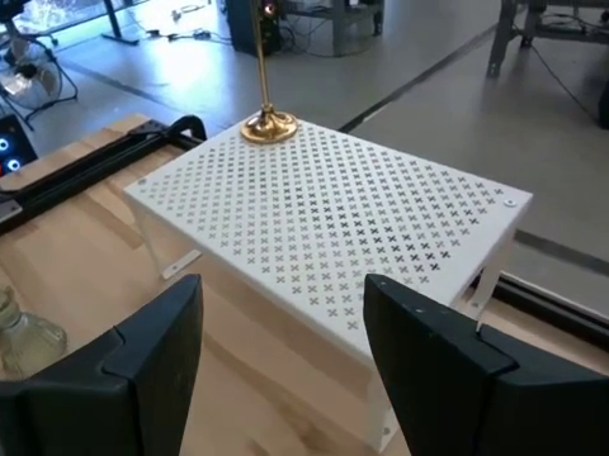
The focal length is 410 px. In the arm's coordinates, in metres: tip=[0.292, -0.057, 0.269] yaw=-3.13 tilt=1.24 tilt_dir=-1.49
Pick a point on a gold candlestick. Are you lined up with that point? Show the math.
Gold candlestick: at (270, 127)
Spot straight below the gripper: below the picture
Gap right in the picture ≈ -0.016 m
Gap up in the picture ≈ 0.359 m
Picture right, in the arm's axes = (cos(yaw), sin(yaw)) = (cos(-3.13), sin(-3.13)) = (-1.000, -0.012)
Picture up, in the arm's axes = (-sin(yaw), cos(yaw)) = (0.012, -1.000)
Move = gap right × picture right + gap up × picture up = -0.016 × (-1.000, -0.012) + 0.359 × (0.012, -1.000) = (0.020, -0.359) m
Target = tip + move = (0.292, -0.057) + (0.020, -0.359) = (0.312, -0.416) m
Distance to move = √(0.020² + (-0.359)²) = 0.360 m
Lined up (within 0.02 m)? 0.360 ≥ 0.02, so no
